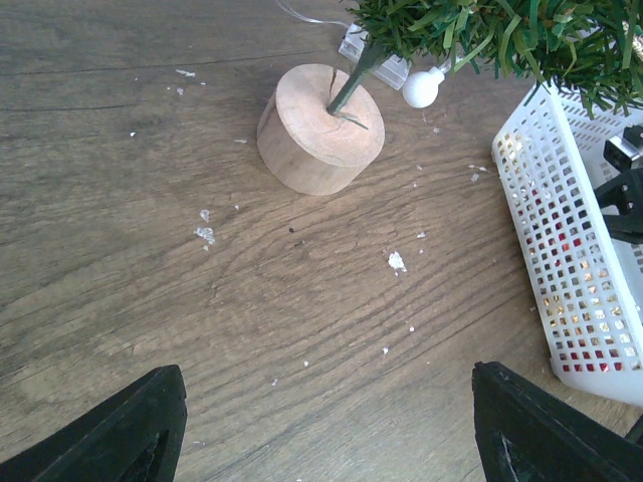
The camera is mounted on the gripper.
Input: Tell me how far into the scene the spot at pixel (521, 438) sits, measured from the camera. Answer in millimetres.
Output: About 71 millimetres.
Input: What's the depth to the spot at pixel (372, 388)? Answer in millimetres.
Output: 295 millimetres or so.
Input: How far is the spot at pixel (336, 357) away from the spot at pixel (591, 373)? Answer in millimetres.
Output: I'd say 221 millimetres.
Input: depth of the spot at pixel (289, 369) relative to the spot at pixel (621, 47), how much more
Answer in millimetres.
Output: About 109 millimetres further away.
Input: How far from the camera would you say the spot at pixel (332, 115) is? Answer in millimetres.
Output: It's 299 millimetres away.
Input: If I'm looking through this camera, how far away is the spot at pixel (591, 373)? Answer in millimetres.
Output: Maybe 328 millimetres.
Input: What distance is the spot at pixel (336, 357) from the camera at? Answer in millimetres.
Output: The depth is 291 millimetres.
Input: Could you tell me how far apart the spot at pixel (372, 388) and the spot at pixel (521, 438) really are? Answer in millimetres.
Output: Looks like 236 millimetres.
